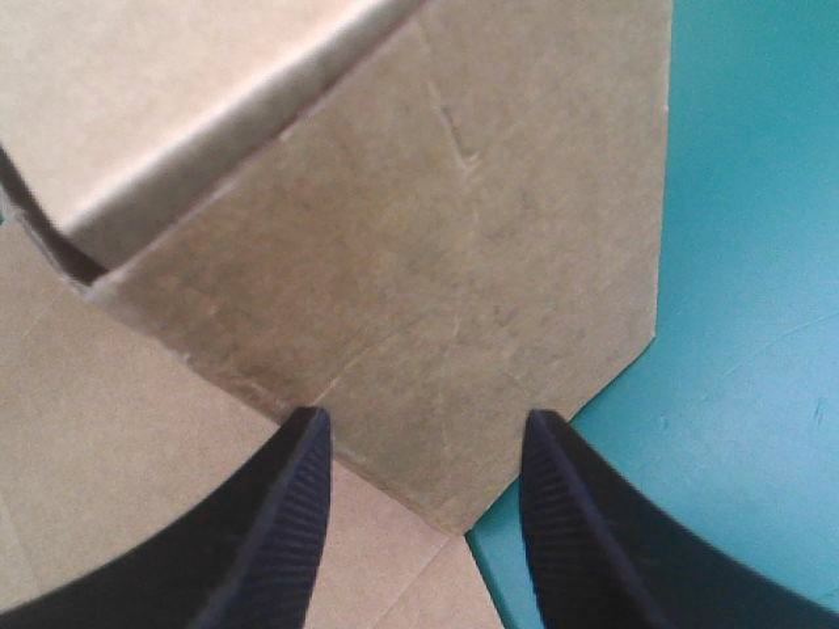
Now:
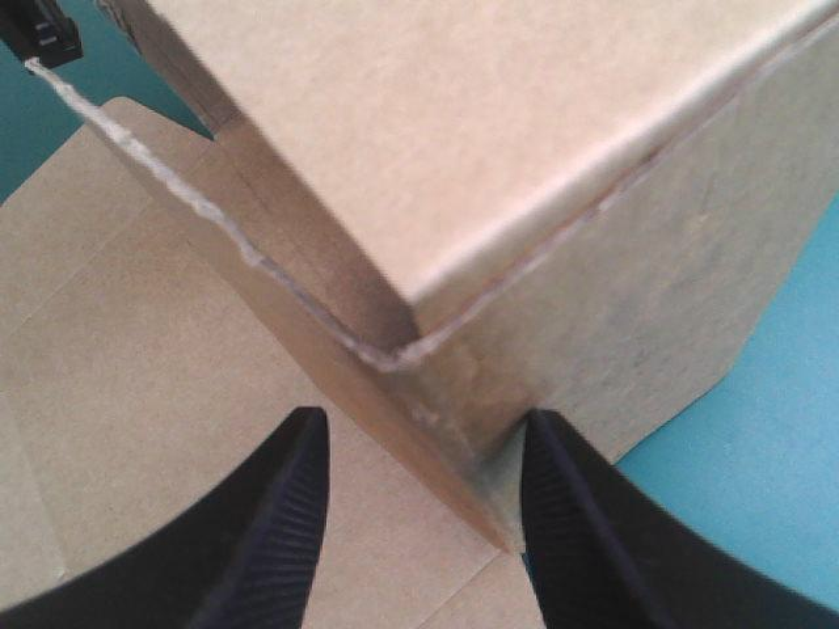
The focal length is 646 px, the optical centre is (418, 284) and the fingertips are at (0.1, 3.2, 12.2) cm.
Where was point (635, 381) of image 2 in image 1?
[513, 344]
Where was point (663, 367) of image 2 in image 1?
[548, 329]
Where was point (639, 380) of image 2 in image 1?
[518, 342]
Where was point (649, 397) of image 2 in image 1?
[551, 364]
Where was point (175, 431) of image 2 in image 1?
[136, 460]
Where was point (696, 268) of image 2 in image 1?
[507, 215]
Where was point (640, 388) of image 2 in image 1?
[527, 352]
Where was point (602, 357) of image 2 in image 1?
[431, 310]
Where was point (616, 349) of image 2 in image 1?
[449, 302]
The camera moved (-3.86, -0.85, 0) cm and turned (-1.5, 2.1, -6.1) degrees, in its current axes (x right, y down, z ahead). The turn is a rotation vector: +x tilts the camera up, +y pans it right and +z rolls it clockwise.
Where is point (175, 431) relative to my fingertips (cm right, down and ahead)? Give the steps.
Same point in image 1: (136, 460)
Lens distortion: small
Without the rotation = (136, 460) rotated by (1.5, -2.1, 6.1) degrees = (93, 412)
Parallax in x = 93 - 175 = -82 px
Pixels from centre = 93 - 418 = -325 px
Depth = (focal length * move right - pixels from centre * move ahead) / parallax = (646 * (-3.86) - (-325) * 0) / (-82) = (-2493.56 - 0) / (-82) = -2493.56 / (-82) = 30.4 cm
Right of the camera = (x - centre x) * depth / focal length = (175 - 418) * 30.4 / 646 = -11.4 cm
Down from the camera = (y - centre y) * depth / focal length = (431 - 284) * 30.4 / 646 = 6.9 cm
From the fingertips = (right, down, depth) - fingertips = (-11.4, 6.9, 30.4) - (0.1, 3.2, 12.2) = (-11.5, 3.7, 18.2) cm
Between the fingers? no
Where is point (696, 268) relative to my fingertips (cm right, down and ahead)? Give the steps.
Same point in image 1: (507, 215)
Lens distortion: small
Without the rotation = (507, 215) rotated by (1.5, -2.1, 6.1) degrees = (491, 207)
Parallax in x = 491 - 696 = -205 px
Pixels from centre = 491 - 418 = 73 px
Depth = (focal length * move right - pixels from centre * move ahead) / parallax = (646 * (-3.86) - 73 * 0) / (-205) = (-2493.56 - 0) / (-205) = -2493.56 / (-205) = 12.2 cm
Right of the camera = (x - centre x) * depth / focal length = (696 - 418) * 12.2 / 646 = 5.3 cm
Down from the camera = (y - centre y) * depth / focal length = (268 - 284) * 12.2 / 646 = -0.3 cm
From the fingertips = (right, down, depth) - fingertips = (5.3, -0.3, 12.2) - (0.1, 3.2, 12.2) = (5.2, -3.5, 0.0) cm
Between the fingers? no
